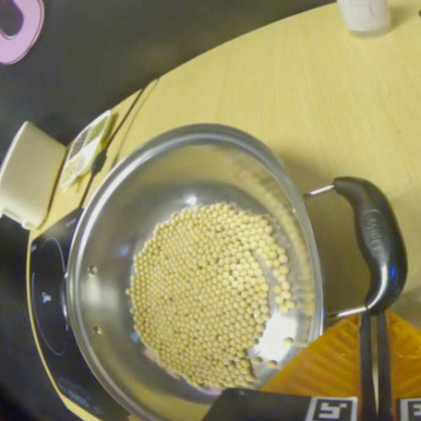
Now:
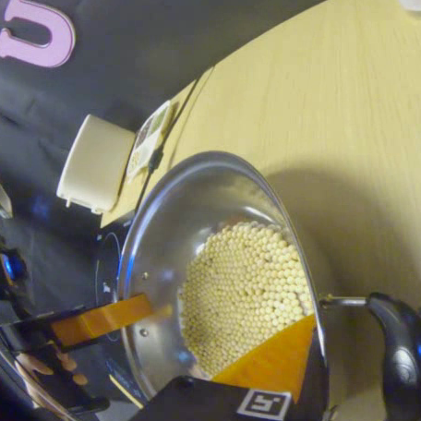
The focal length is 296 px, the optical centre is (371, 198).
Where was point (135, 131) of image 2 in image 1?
[67, 144]
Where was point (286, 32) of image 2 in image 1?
[236, 48]
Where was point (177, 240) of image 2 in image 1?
[135, 223]
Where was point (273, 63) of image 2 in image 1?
[225, 72]
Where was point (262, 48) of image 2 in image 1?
[212, 61]
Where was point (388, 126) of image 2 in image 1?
[341, 112]
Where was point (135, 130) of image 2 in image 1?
[67, 143]
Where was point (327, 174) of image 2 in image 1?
[290, 150]
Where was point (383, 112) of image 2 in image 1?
[336, 103]
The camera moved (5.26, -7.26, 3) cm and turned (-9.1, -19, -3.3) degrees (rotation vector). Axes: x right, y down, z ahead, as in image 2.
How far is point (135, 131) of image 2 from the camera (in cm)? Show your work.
Match in image 1: (67, 144)
Lens distortion: too large to triangulate
Depth by eye ≈ 57.9 cm
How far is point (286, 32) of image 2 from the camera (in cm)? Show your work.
Match in image 1: (236, 48)
Lens distortion: too large to triangulate
Depth by eye ≈ 36.0 cm
